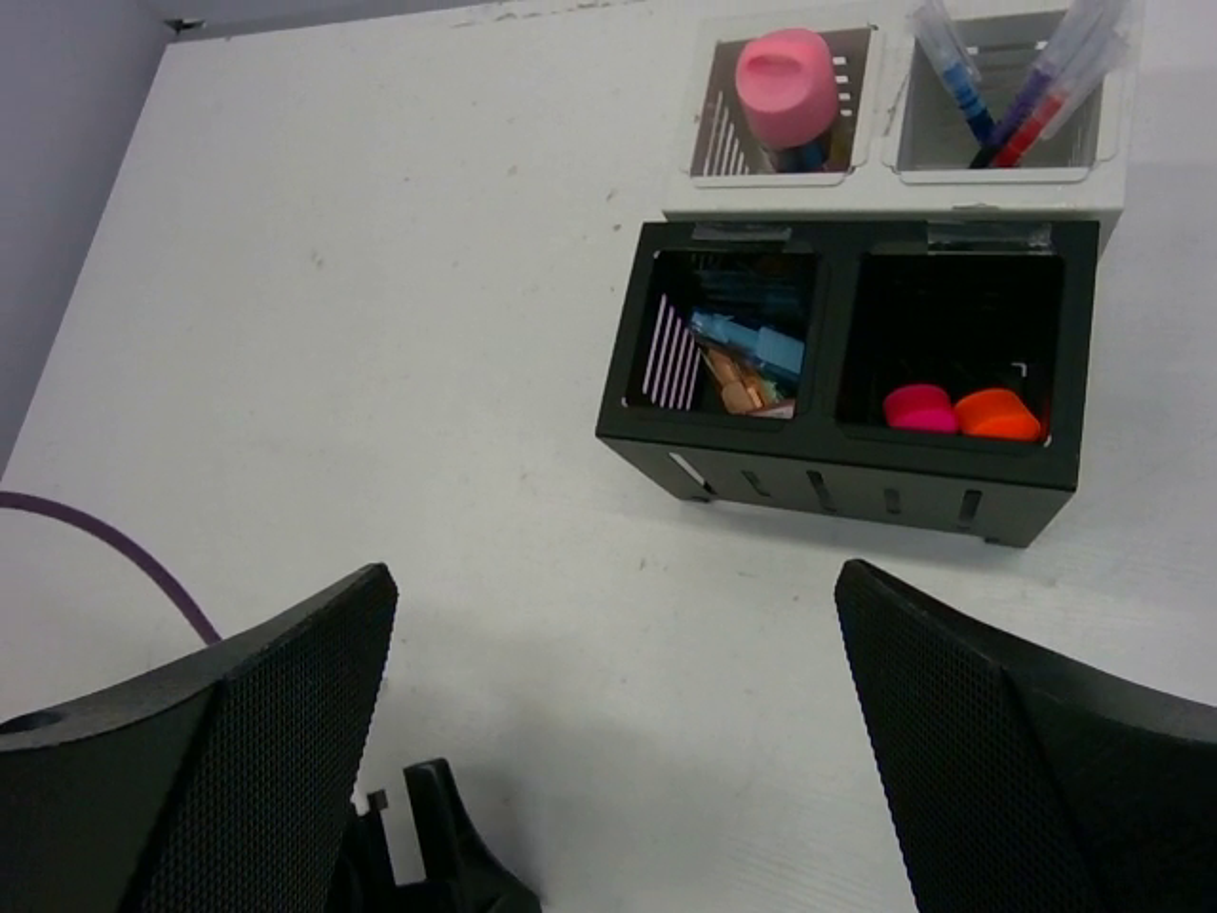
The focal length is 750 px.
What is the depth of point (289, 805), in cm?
10.1
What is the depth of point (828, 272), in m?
0.311
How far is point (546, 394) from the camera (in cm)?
50.0
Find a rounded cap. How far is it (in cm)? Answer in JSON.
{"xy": [786, 86], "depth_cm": 31.9}
